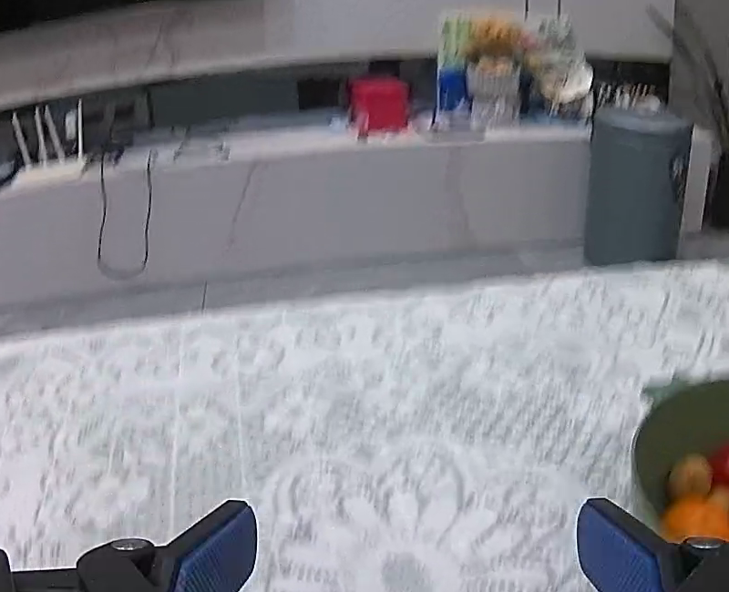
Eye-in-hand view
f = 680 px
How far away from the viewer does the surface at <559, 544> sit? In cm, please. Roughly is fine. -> 36
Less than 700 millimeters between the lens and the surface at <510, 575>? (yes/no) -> Yes.
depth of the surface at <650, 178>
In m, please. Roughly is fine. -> 1.50
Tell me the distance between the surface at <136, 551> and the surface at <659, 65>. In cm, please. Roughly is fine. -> 217
